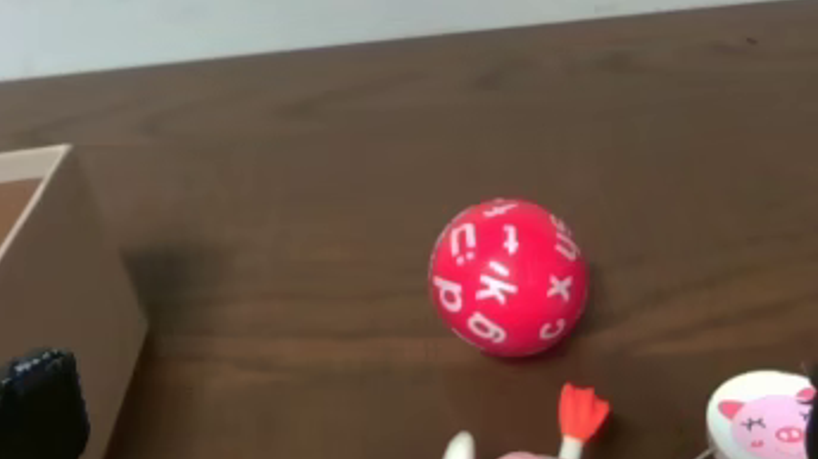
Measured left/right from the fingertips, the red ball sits 1.0 inches right.
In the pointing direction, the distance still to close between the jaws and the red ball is 6.6 inches.
